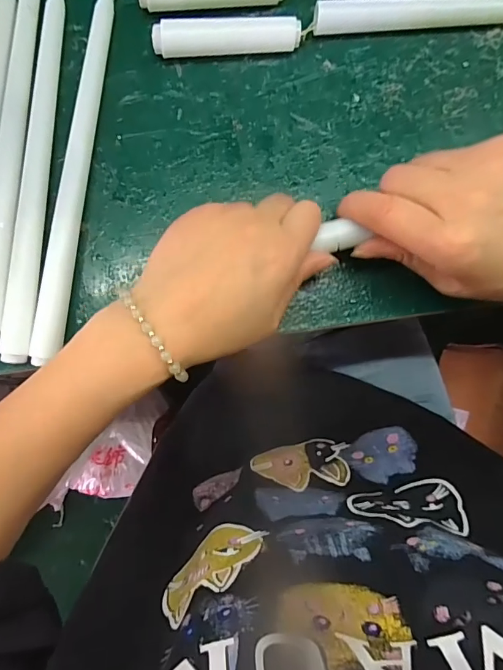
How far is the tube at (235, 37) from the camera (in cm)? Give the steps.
Endpoints: (151, 38), (301, 33)
Actual span ~ 9.1 cm
Apparent span = sqrt((301 - 151)**2 + (38 - 33)**2) = 150 px
Focal length ~ 430 px
Depth = focal length * actual span / apparent span = 430 * 9.1 / 150 = 26.1 cm
